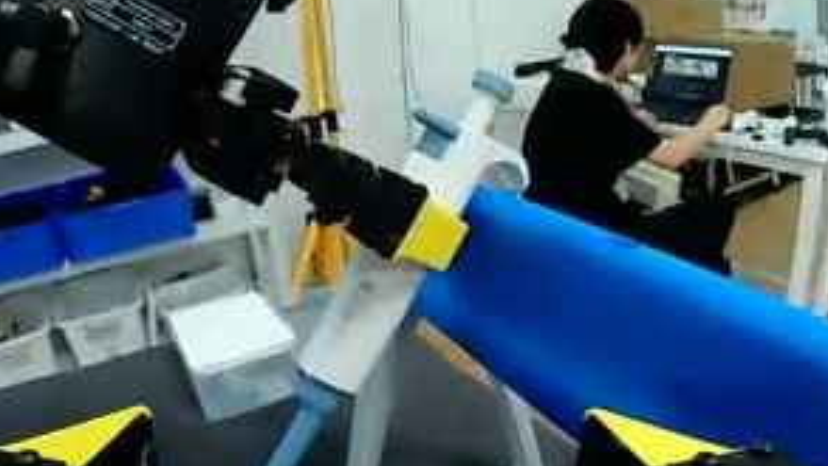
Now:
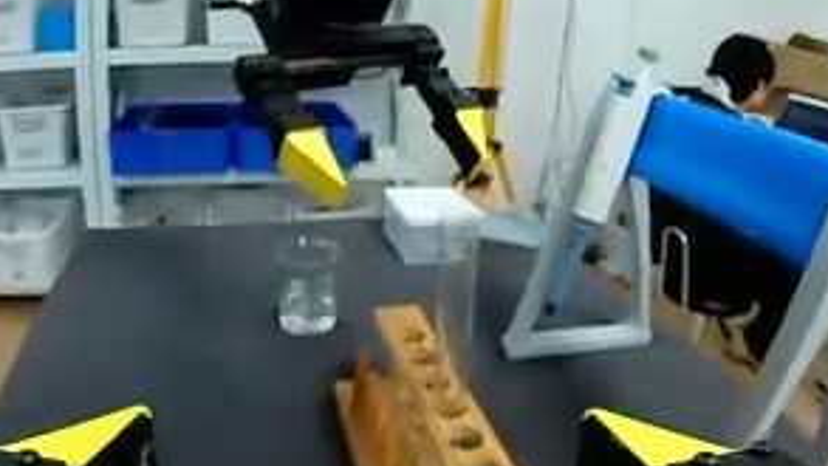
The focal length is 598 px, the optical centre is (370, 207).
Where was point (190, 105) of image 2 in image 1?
[19, 196]
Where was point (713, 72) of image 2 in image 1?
[572, 42]
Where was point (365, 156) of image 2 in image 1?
[205, 215]
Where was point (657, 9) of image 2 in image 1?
out of view
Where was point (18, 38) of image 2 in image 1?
out of view
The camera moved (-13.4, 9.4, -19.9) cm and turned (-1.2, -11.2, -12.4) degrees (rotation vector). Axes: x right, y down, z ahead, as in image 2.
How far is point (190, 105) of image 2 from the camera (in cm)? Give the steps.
In image 1: (19, 196)
Lens distortion: too large to triangulate
Estimated depth ≈ 238.5 cm
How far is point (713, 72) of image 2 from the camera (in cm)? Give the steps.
In image 1: (572, 42)
Lens distortion: too large to triangulate
Estimated depth ≈ 161.4 cm
